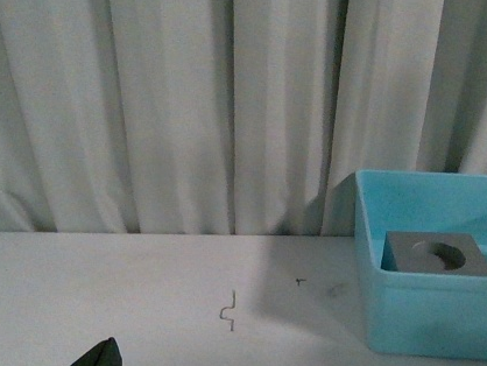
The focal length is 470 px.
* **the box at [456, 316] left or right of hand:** right
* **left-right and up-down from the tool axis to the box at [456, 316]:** right: 6.8 inches, then down: 7.7 inches
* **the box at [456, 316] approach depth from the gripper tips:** 10.0 inches
